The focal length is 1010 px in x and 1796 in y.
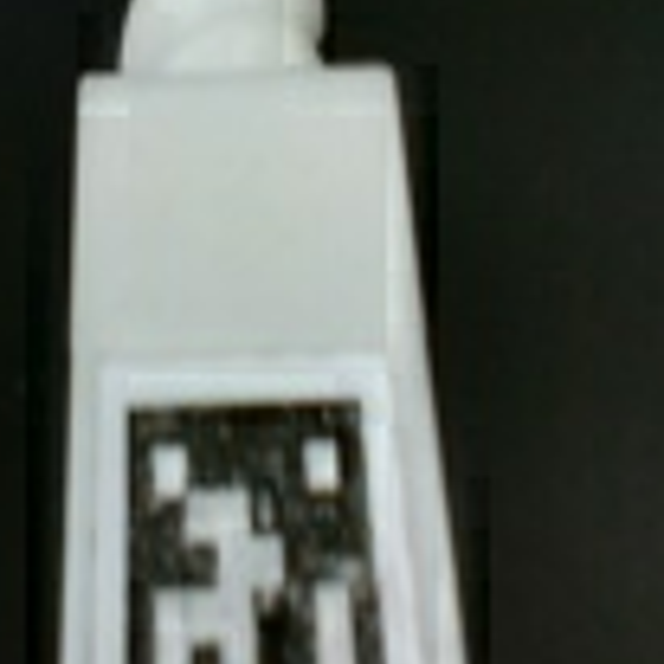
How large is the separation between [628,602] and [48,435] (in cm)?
6.9

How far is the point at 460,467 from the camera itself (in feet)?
0.415

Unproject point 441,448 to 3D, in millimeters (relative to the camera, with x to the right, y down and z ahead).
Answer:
(13, 8, 127)

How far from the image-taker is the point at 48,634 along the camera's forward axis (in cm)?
10.9

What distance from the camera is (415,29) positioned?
0.150m

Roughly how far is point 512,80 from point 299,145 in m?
0.073

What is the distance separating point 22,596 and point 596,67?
0.303ft

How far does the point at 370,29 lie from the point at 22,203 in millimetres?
52

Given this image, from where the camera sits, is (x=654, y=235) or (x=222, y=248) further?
(x=654, y=235)

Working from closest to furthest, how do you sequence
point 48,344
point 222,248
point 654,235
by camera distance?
1. point 222,248
2. point 48,344
3. point 654,235

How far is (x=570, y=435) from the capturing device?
13.2 centimetres

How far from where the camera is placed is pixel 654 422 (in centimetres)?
13.5

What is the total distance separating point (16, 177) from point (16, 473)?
0.084 ft

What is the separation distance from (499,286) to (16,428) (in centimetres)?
6.3

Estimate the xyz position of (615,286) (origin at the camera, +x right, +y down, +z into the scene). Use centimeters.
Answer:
(3.7, -0.3, 14.1)

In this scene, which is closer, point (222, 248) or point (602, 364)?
point (222, 248)

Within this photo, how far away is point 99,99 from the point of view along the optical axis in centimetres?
8.4

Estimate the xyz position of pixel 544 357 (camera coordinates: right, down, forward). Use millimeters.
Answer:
(27, 2, 135)

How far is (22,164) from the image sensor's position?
0.426 ft

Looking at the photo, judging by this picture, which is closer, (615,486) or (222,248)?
(222,248)

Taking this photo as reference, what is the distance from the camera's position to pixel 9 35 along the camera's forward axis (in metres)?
0.137

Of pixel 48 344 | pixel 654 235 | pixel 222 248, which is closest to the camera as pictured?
pixel 222 248

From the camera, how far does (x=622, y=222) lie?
14.5cm
